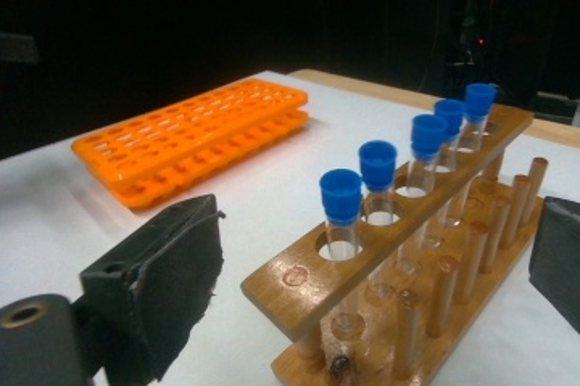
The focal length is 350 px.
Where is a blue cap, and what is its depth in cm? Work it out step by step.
Location: (376, 150)
Opposite edges: (377, 140), (377, 190)
Apparent size = 190 − 140 = 50 px
True size ≈ 2.2 cm
Depth = focal length × true size ÷ apparent size = 350 × 2.2 ÷ 50 = 15.4 cm
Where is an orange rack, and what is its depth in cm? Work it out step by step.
Location: (155, 153)
Opposite edges: (96, 177), (301, 106)
Apparent size = √((301 − 96)² + (177 − 106)²) = 217 px
True size ≈ 22.9 cm
Depth = focal length × true size ÷ apparent size = 350 × 22.9 ÷ 217 = 36.9 cm
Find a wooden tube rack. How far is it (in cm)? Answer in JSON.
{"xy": [295, 287], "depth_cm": 14.4}
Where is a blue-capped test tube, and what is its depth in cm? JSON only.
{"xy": [340, 180], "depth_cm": 13.8}
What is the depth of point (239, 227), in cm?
31.1
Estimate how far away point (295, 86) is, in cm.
60.5
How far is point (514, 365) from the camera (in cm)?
19.4
